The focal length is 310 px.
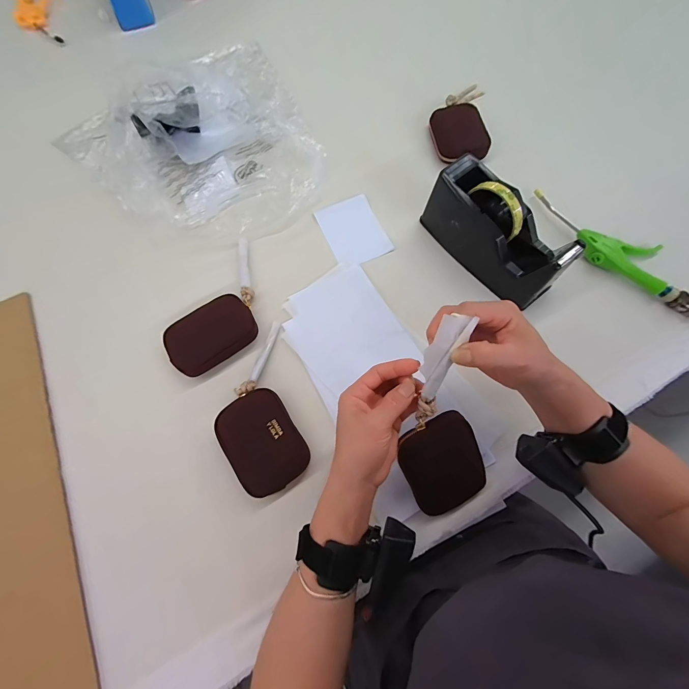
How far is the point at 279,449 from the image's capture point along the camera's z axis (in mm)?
364

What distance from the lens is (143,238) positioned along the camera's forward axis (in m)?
0.482

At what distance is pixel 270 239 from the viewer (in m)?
0.477

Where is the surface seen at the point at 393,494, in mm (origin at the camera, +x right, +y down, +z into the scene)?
(57, 174, 363)

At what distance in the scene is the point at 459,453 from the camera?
13.13 inches

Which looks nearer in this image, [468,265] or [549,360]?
[549,360]

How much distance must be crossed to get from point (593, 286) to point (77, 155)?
2.741 ft

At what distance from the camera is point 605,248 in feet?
1.410

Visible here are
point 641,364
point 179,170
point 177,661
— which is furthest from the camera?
point 179,170

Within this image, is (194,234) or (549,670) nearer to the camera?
(549,670)

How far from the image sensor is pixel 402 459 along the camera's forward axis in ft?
1.061

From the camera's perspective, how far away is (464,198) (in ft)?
1.317

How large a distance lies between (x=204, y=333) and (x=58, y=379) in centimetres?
19.8

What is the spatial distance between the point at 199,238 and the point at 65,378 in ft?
0.859

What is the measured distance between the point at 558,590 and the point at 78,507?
1.613ft

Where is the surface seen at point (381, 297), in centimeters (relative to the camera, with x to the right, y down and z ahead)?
(5.4, -6.8, 45.4)

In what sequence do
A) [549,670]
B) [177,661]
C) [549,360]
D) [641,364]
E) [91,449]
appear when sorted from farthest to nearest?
[641,364], [91,449], [177,661], [549,360], [549,670]

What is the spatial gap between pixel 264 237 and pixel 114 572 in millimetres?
455

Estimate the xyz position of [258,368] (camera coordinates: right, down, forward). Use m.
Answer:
(-0.113, 0.032, 0.412)

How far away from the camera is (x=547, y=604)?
233mm

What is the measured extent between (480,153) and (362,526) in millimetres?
562

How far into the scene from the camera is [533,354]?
0.264 metres

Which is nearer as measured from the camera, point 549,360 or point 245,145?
point 549,360
